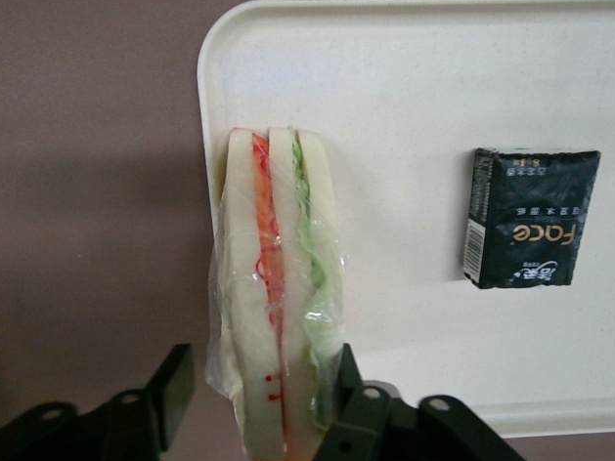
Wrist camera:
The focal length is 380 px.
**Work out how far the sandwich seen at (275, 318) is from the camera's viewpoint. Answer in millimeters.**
Approx. 131 millimeters

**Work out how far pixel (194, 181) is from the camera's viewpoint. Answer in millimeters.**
Approx. 211 millimeters

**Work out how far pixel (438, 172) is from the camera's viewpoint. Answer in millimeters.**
Approx. 213 millimeters

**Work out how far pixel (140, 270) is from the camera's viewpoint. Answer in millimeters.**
Approx. 225 millimeters

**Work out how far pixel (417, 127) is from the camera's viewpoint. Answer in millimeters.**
Approx. 205 millimeters

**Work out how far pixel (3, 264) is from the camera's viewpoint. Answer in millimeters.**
Approx. 221 millimeters

